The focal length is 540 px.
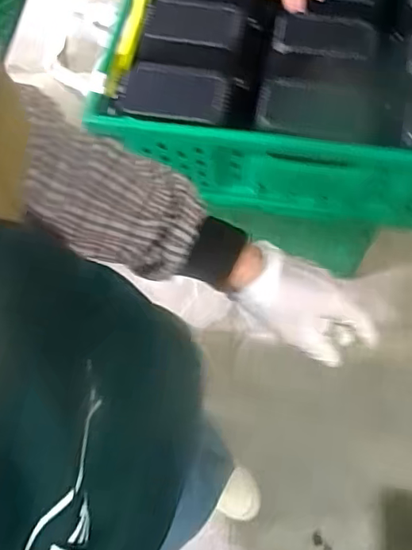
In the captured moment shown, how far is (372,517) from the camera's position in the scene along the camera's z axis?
1384 millimetres

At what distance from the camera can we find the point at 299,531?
1350 mm

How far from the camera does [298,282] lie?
1.468 feet

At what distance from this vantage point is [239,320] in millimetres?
1478

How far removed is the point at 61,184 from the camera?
40.3cm

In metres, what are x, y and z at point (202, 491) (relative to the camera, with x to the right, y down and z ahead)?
(0.003, 0.342, 0.983)

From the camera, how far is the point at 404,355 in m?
1.409

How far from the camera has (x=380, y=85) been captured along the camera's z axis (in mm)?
707

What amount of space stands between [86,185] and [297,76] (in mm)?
429

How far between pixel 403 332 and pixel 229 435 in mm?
510

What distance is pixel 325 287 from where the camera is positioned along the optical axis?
0.452m

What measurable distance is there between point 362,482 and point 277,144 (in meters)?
0.987

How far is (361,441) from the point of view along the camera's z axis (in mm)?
1376

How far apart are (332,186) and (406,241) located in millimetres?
815

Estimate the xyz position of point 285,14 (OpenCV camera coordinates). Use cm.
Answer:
(11.7, -39.0, 75.1)

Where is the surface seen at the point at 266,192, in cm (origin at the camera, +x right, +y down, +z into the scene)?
(9.2, -12.7, 80.7)

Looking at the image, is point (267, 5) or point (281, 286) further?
point (267, 5)

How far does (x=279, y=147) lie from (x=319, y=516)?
99.3 centimetres

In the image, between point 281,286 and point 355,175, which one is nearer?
point 281,286

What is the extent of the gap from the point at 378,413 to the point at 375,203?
2.573ft
